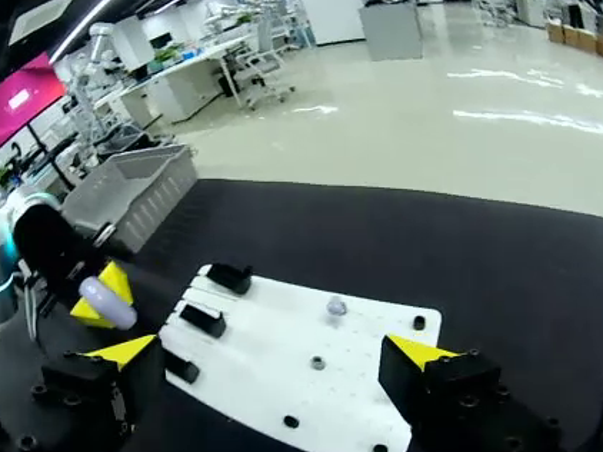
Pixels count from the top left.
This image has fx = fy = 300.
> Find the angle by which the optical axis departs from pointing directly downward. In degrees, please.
48°.
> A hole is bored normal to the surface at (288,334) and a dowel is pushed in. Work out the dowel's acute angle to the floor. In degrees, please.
90°.
